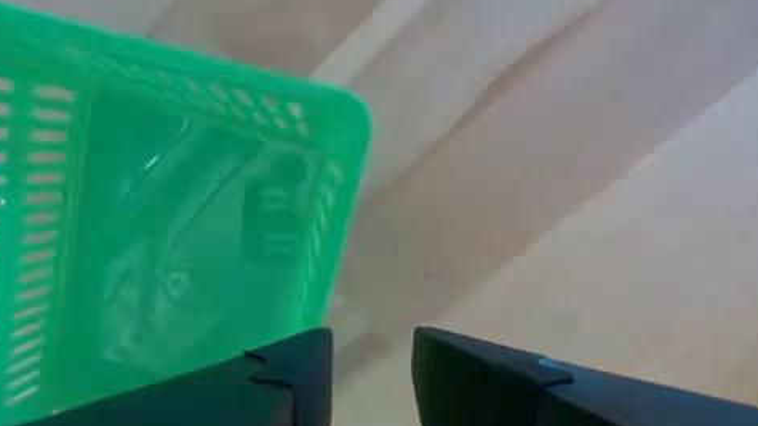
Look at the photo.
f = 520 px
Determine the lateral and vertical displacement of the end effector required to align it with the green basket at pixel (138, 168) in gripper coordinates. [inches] left: 3.0; up: 1.0
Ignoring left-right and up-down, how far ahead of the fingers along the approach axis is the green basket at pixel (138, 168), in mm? 87
